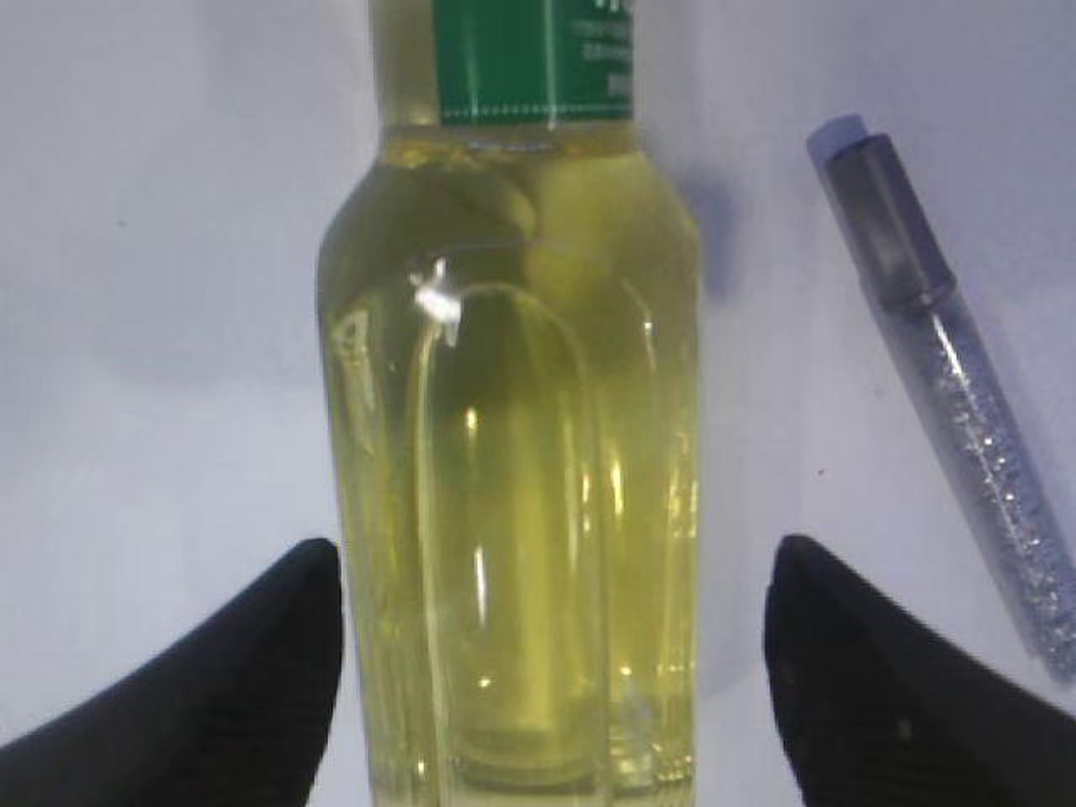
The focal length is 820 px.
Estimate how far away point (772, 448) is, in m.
0.180
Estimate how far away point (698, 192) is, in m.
0.166
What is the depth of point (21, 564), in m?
0.197
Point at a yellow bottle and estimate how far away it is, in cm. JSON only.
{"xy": [513, 506], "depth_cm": 12.7}
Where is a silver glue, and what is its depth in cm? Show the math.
Pixel: (967, 395)
Opposite edges: (920, 415), (997, 382)
Size in the image = √((997 - 920)² + (415 - 382)²) = 84 px
True size ≈ 1.6 cm
Distance = focal length · true size / size in the image = 820 · 1.6 / 84 = 15.6 cm
